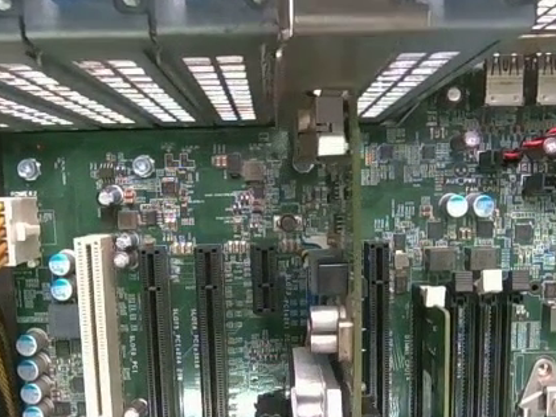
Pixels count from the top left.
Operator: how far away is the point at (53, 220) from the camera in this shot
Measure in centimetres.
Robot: Its depth is about 19.4 cm.
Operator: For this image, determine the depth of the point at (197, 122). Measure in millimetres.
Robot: Looks like 184 mm.
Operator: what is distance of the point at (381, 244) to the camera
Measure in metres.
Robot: 0.188 m or so.
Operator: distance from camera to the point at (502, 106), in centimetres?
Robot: Looks like 19.3 cm.
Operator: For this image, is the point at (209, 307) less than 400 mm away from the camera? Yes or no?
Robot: yes
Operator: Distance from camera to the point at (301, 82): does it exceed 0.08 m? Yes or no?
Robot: yes
